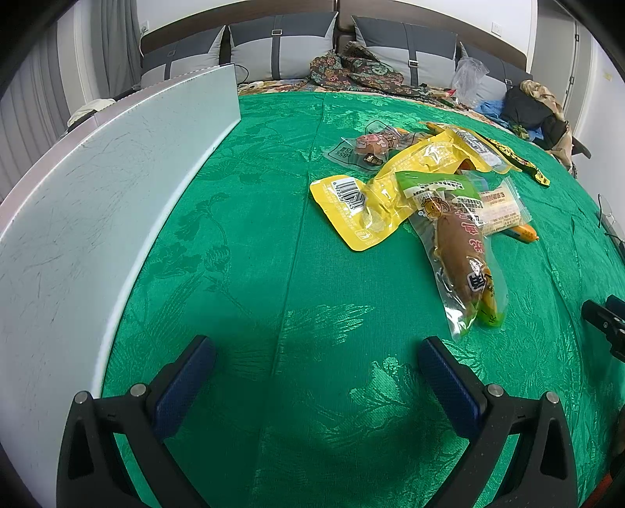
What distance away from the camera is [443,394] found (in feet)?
0.25

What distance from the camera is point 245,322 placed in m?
0.12

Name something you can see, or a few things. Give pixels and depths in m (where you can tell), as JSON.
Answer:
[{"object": "brown snack", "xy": [375, 147], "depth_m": 0.193}, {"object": "brown sausage packet", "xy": [463, 258], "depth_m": 0.115}, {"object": "green patterned cloth", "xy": [242, 273], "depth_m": 0.137}, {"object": "white board", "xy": [97, 203]}, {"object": "barcode", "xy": [349, 193], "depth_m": 0.161}]

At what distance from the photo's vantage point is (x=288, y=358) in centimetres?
10.8

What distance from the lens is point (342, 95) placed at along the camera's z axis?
40.9 cm

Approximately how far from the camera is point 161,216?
16.1cm

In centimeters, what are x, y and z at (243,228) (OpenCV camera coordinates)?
(-5.0, -2.7, 16.0)

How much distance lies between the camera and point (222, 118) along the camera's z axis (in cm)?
24.7

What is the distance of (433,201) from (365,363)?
0.11 m

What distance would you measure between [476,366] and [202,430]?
14.1cm

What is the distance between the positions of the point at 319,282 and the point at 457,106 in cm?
113.6

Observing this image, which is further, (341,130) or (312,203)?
(341,130)

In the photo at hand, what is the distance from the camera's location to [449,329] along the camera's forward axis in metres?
0.11

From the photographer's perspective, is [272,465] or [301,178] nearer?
[272,465]

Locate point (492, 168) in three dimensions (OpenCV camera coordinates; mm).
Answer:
(210, -118, 211)

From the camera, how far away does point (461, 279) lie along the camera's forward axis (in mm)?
115

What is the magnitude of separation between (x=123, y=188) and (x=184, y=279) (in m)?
0.07

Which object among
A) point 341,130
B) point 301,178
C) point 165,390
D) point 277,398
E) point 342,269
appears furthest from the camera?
point 341,130
